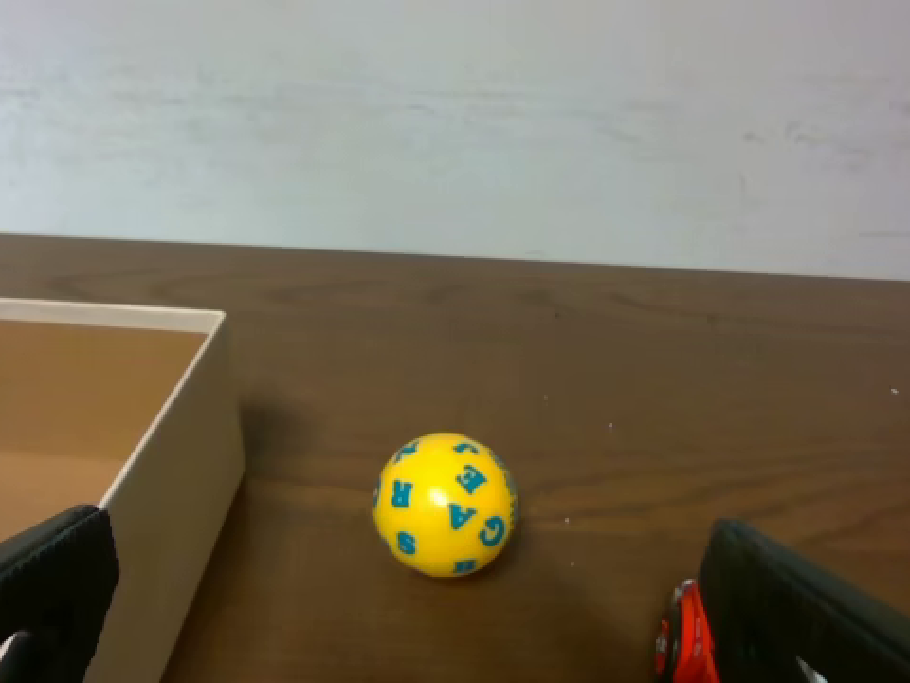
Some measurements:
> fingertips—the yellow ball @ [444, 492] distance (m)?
0.17 meters.
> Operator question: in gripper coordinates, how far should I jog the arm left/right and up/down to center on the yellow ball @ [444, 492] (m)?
Right 0.02 meters / down 0.09 meters.
